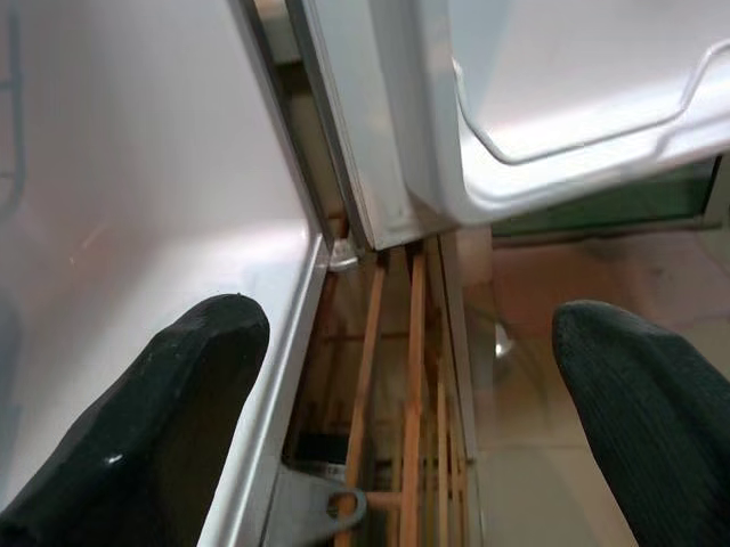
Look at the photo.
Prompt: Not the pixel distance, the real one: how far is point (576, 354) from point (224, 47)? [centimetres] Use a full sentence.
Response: Going straight from point (576, 354) to point (224, 47) covers 23.6 centimetres.

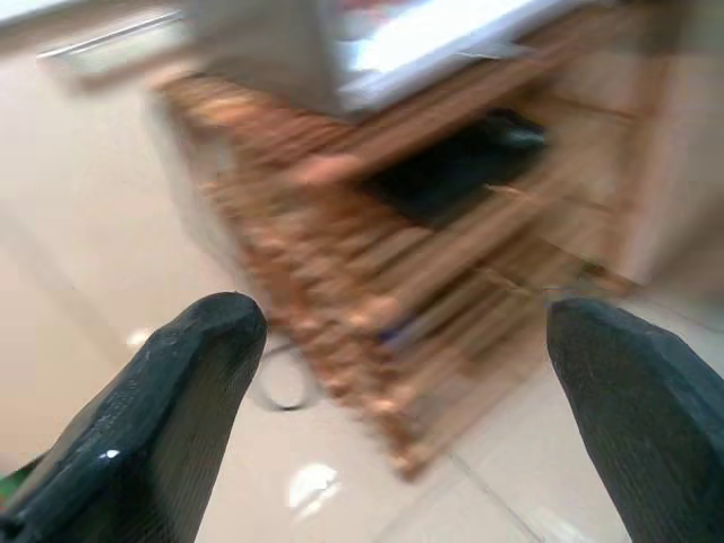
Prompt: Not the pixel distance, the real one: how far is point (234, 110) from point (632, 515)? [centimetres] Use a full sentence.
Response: Going straight from point (234, 110) to point (632, 515) covers 56.3 centimetres.

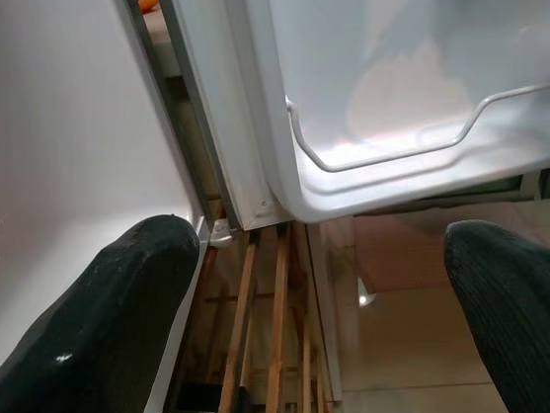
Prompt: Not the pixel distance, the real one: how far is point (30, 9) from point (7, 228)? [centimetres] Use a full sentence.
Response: Going straight from point (30, 9) to point (7, 228) covers 17.5 centimetres.

